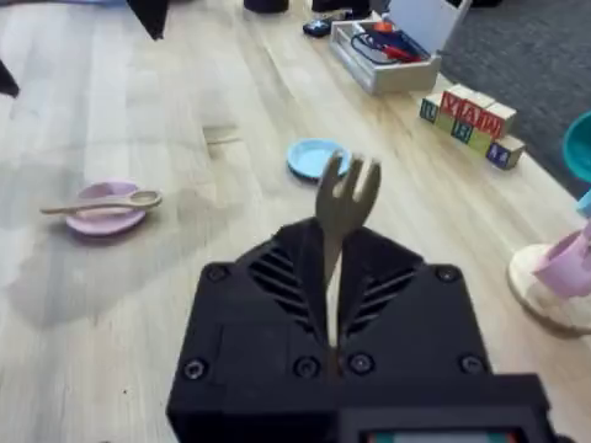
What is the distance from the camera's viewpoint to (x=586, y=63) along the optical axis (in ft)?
9.249

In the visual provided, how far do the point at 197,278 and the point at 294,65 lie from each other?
0.456m

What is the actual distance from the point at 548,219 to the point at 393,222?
7.01 inches

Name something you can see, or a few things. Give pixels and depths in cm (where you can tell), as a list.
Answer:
- pink plate (110, 211): 46.8 cm
- fork (342, 211)

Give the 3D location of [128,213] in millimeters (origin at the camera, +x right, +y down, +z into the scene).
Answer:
(-166, -8, 464)

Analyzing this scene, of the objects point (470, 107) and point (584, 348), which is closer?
point (584, 348)

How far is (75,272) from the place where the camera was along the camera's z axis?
0.417m

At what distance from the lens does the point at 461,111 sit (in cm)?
57.1

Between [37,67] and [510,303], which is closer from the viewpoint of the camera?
[510,303]

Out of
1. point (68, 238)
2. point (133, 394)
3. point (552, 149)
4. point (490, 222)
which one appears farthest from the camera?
point (552, 149)

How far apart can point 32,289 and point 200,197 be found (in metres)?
0.174

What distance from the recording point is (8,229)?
0.455 metres

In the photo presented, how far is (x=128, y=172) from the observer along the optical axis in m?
0.521

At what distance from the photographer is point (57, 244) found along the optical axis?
1.449 feet

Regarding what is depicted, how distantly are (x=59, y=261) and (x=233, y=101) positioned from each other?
1.067 ft

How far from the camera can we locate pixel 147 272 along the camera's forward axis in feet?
1.374

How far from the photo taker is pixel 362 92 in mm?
682

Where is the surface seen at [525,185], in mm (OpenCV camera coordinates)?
(279, -44, 528)
